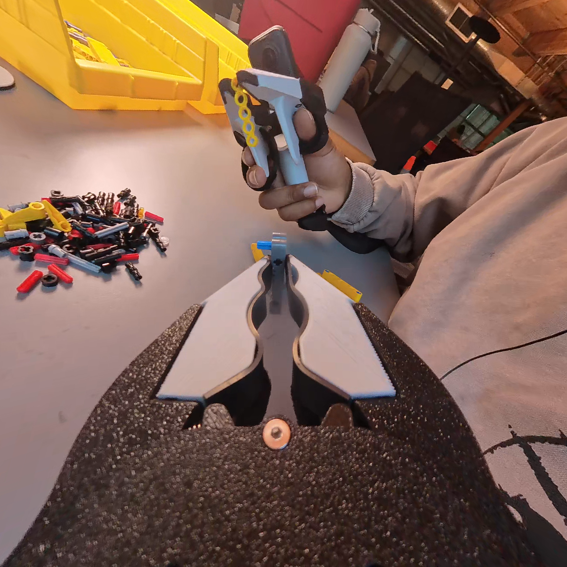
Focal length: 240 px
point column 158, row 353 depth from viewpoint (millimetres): 75
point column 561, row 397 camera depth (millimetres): 161
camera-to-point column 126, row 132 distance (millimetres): 287
